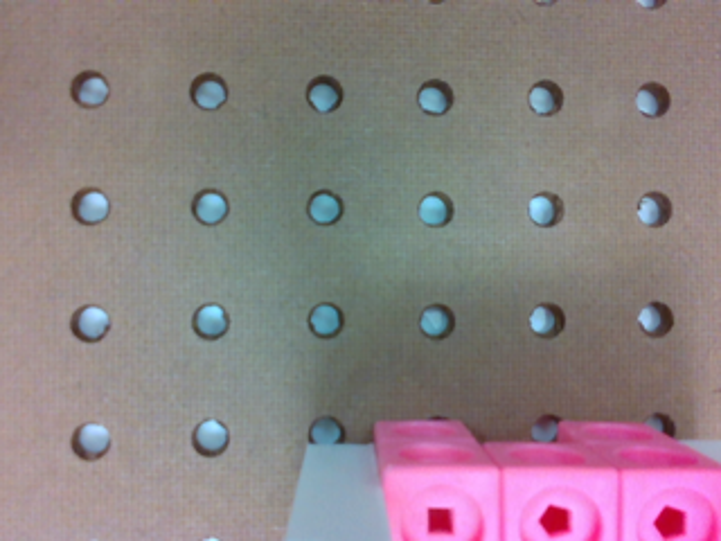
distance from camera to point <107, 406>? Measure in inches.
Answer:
5.9 inches.
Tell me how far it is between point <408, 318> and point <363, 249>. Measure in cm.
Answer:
1.9 centimetres.
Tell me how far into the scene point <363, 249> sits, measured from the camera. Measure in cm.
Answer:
15.5 centimetres.
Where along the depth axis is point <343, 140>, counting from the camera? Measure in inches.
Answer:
6.1 inches.
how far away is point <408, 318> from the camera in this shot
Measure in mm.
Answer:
156 millimetres.
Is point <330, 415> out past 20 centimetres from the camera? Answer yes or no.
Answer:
No.
